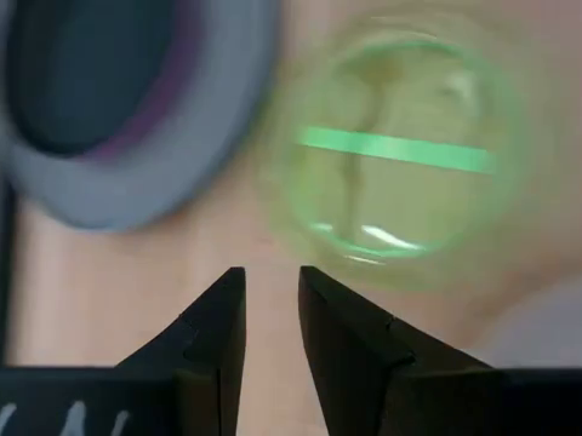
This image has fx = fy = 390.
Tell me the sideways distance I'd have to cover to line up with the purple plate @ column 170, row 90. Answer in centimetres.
It comes to 5.6 cm left.

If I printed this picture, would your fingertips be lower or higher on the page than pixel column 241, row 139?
The fingertips are lower in the picture.

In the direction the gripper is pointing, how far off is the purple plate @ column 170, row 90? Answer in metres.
Approximately 0.195 m.

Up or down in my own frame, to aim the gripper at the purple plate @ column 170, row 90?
Shift up.

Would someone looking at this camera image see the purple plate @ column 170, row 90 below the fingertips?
No.

